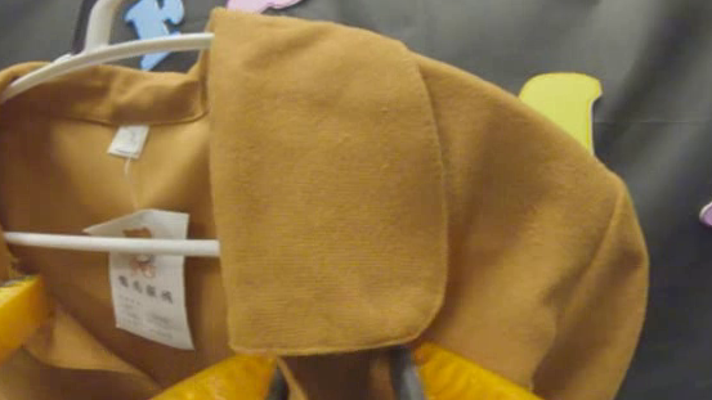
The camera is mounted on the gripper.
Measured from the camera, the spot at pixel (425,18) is 23.3 inches away.
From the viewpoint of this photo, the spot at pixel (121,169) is 5.6 inches away.
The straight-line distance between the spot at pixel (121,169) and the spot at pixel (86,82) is 2.0 inches.
